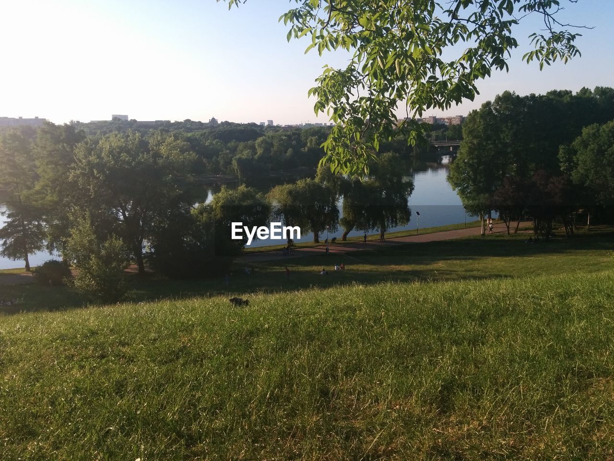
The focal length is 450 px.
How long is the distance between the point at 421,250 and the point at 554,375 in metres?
29.5

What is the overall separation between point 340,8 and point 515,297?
435 centimetres

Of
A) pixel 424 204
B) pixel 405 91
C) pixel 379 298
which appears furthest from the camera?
pixel 424 204

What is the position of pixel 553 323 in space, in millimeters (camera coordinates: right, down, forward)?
(2738, 1035, 5000)

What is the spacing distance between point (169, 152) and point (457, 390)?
29.6 metres

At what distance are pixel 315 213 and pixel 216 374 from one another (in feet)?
111

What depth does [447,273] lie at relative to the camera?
23703 millimetres

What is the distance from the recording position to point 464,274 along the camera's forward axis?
22.8m

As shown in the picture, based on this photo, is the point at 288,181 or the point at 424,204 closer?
the point at 424,204

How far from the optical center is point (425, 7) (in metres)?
4.97

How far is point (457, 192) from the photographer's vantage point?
4072cm

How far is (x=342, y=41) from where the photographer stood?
17.4 ft

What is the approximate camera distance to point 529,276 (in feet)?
31.4

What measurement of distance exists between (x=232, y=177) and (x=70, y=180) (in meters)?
46.9

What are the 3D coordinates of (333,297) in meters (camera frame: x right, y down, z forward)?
(0.41, 1.04, 7.04)

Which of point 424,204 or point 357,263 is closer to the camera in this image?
point 357,263

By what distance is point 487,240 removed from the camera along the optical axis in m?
34.7

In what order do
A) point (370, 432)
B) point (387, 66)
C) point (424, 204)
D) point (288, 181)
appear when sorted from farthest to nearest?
point (288, 181), point (424, 204), point (387, 66), point (370, 432)

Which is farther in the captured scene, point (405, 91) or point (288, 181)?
point (288, 181)

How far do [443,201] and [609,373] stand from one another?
53.2 meters

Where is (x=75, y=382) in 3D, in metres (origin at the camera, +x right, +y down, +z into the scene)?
(-2.12, 1.39, 4.14)

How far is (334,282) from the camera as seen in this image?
22344 millimetres

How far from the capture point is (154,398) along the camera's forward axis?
3.75 m
